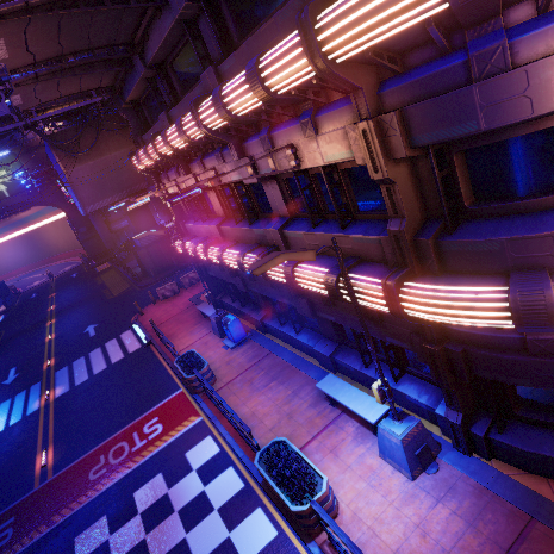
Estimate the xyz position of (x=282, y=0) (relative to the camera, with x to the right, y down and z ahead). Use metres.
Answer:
(0.12, -5.76, 7.65)

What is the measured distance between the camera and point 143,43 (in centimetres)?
1246

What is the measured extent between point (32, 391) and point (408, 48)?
25.2m

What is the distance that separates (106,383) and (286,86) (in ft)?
58.7

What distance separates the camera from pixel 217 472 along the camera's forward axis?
1156cm

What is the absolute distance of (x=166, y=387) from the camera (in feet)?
55.6

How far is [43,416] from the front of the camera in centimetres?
1892

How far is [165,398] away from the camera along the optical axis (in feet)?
53.2

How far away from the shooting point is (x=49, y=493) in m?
13.6

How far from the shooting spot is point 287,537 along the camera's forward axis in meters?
9.04

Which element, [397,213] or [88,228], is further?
[88,228]

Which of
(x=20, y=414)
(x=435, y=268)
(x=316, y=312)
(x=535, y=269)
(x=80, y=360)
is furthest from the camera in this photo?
(x=80, y=360)

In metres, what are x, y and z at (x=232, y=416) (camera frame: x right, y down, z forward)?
(-1.29, 4.00, 11.24)

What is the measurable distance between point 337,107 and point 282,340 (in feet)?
36.0

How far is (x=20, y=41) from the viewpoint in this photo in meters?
9.68

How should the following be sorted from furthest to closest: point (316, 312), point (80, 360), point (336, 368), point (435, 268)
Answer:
point (80, 360) > point (336, 368) > point (316, 312) > point (435, 268)

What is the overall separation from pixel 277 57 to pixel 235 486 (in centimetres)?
1063

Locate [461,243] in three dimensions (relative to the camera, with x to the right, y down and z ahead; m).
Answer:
(3.10, -0.58, 6.44)

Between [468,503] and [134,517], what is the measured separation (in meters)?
8.91

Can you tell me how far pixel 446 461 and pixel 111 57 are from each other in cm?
1537

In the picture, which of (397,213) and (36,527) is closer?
(397,213)

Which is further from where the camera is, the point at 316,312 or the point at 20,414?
the point at 20,414

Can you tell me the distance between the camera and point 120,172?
3081 cm
